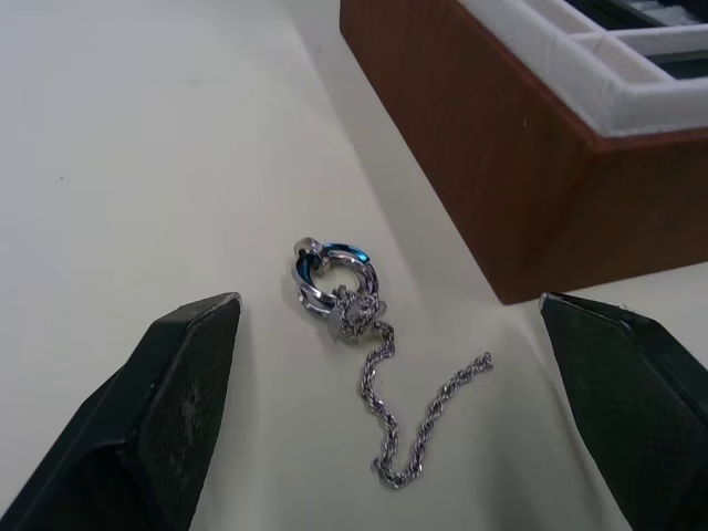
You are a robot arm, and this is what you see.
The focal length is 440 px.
**Question:** Where along the depth axis is the point at (468, 500), counting from the camera?
**Answer:** 8.6 centimetres

**Question:** What's the range from the camera to the point at (506, 110)?
**Answer:** 10.2 centimetres

**Question:** What's the distance to the point at (643, 170) from the camera position?
**Answer:** 8.9 centimetres

**Question:** Along the viewing direction, how far away is the point at (584, 509)?
**Answer:** 8.5 centimetres

